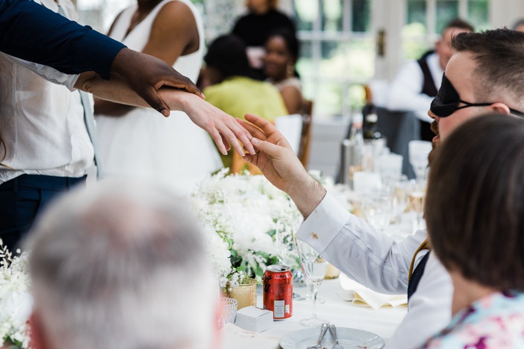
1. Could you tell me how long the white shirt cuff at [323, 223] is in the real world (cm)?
about 12 cm
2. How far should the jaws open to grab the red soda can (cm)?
about 6 cm
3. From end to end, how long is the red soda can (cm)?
about 12 cm
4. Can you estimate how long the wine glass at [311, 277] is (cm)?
about 19 cm
